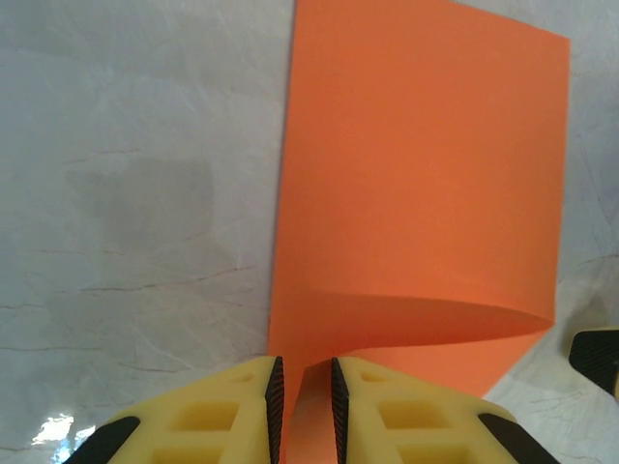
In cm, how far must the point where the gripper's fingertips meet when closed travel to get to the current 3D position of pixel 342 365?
1.5

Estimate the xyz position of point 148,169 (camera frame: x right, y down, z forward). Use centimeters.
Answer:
(-3.9, -1.6, 9.6)

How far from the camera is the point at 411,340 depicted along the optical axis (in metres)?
0.130

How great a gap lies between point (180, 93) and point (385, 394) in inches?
3.34

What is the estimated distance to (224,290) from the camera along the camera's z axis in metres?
0.105

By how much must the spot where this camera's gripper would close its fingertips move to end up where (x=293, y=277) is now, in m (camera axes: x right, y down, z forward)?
(-0.004, -0.022, 0.019)

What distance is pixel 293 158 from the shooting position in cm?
10.9

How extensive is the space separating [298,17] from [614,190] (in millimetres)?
152

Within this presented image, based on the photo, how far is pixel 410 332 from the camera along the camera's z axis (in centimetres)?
12.9

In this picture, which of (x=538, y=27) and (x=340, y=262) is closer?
(x=340, y=262)

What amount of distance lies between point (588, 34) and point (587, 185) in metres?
0.059

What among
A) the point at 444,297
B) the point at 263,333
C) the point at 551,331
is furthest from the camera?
the point at 551,331

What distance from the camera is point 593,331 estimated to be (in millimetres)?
151

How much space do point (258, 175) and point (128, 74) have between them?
4.0cm

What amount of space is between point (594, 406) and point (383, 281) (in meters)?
0.130

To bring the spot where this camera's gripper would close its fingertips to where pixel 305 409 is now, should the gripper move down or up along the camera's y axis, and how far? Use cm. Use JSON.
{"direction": "down", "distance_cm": 2.0}

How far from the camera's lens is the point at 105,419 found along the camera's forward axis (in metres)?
0.097

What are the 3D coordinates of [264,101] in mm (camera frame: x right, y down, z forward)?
(-11, -36, 105)

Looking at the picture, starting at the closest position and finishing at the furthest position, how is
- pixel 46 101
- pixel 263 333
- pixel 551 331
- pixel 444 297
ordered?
pixel 46 101
pixel 263 333
pixel 444 297
pixel 551 331

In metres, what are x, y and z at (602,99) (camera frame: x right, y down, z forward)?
(0.122, -0.055, 0.154)

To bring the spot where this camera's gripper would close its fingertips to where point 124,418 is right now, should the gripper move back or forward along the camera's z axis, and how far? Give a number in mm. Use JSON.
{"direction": "back", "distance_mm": 31}

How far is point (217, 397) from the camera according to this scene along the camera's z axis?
0.226 ft

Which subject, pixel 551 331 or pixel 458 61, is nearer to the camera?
pixel 458 61

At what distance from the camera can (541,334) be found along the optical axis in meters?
0.152

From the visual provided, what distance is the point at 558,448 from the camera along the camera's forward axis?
0.163m

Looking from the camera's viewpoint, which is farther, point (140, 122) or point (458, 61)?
point (458, 61)

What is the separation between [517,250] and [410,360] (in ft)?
0.196
